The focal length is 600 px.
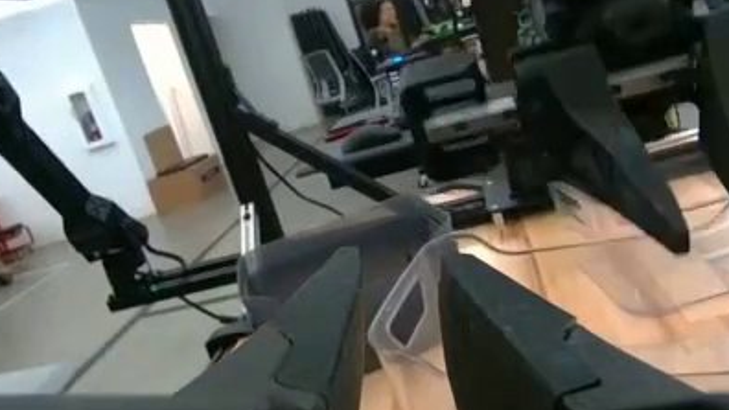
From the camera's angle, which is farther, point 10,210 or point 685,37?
point 10,210

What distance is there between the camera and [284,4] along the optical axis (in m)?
5.282

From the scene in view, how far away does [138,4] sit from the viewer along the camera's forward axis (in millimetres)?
5247

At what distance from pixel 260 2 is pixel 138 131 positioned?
159.5 cm

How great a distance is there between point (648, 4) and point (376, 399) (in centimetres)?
35.8

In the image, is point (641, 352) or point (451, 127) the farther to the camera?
point (641, 352)

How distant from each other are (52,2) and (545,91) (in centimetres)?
576.5

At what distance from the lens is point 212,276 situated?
87.7 cm

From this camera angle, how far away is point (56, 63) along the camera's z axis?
5038 millimetres

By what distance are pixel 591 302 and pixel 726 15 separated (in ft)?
1.190

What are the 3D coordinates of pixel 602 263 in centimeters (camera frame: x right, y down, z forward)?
(23.0, 5.6, 58.4)

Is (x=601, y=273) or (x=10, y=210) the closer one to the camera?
(x=601, y=273)

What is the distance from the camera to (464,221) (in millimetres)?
799

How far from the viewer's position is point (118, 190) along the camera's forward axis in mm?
5300

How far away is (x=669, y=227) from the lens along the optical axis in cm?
17.4

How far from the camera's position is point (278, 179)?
0.884 metres

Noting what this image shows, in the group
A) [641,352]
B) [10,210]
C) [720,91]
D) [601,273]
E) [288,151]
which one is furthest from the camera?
[10,210]

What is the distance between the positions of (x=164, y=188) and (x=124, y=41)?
1.441 metres

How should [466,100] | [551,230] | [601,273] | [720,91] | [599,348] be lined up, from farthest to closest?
[551,230] > [601,273] > [466,100] > [720,91] > [599,348]

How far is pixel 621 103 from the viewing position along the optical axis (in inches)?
9.10

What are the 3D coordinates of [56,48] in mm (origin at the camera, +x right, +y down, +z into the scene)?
(-2682, -1360, 5022)

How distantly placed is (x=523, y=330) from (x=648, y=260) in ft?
1.815

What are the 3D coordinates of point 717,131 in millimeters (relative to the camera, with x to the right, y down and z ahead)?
(114, -24, 194)
